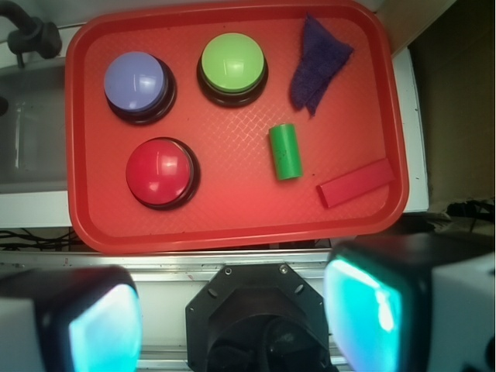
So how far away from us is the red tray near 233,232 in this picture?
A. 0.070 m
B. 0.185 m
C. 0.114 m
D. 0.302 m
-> D
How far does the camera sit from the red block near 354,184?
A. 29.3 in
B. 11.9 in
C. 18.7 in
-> B
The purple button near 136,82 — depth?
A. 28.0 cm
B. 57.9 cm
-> A
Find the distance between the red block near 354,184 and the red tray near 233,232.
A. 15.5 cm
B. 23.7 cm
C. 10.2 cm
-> A
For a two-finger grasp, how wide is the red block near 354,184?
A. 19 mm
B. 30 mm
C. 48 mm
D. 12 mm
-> B
